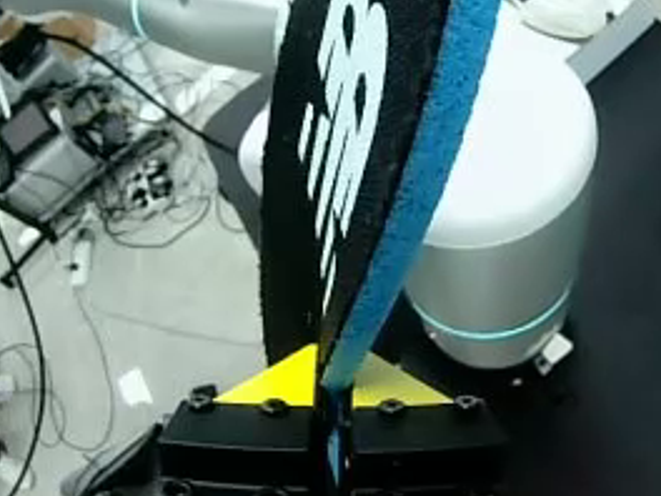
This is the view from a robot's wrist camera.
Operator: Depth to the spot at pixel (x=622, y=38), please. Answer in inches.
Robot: 24.8 inches, roughly.
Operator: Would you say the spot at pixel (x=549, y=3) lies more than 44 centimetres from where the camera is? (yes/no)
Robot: yes
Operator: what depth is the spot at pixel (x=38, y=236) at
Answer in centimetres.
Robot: I'd estimate 196.4 centimetres.
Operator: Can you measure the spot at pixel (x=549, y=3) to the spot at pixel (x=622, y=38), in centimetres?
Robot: 12.3 centimetres
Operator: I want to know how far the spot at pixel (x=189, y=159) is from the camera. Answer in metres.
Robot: Roughly 1.906 metres from the viewpoint.
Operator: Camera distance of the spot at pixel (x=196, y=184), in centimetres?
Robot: 185.1 centimetres from the camera.
